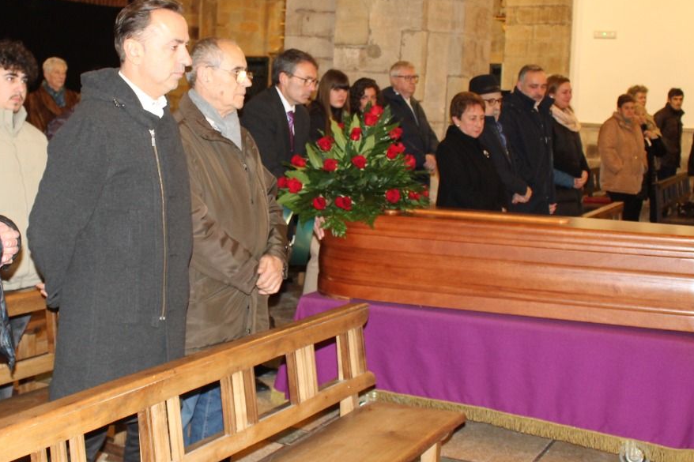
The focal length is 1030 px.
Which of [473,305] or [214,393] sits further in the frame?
[473,305]

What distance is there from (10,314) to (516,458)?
6.98 ft

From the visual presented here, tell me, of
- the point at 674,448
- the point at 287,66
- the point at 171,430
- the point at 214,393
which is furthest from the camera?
the point at 287,66

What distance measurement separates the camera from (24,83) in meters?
3.91

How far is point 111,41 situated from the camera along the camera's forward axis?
1570 centimetres

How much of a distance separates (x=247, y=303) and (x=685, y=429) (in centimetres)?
183

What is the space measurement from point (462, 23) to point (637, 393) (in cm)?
393

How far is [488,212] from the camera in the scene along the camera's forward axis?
4669 millimetres

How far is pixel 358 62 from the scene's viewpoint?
756 cm

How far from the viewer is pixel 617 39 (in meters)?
12.6

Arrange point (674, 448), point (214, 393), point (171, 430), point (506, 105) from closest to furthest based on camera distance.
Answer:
point (171, 430) → point (214, 393) → point (674, 448) → point (506, 105)

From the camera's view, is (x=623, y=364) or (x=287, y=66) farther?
(x=287, y=66)

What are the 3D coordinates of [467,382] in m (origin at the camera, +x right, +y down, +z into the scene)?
(0.50, 0.64, 4.46)

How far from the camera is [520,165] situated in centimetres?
687

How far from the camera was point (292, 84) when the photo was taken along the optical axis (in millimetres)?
5380

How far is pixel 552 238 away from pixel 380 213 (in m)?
0.75

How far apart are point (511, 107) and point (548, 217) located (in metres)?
2.51

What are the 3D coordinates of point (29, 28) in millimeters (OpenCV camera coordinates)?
(-4249, -2725, 13425)

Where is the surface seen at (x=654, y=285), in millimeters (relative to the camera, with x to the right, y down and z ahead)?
(1188, 209, 4149)

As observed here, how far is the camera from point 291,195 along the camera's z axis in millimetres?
4554

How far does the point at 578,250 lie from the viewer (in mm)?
4232

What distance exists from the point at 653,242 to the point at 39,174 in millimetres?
2420

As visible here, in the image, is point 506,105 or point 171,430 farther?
point 506,105
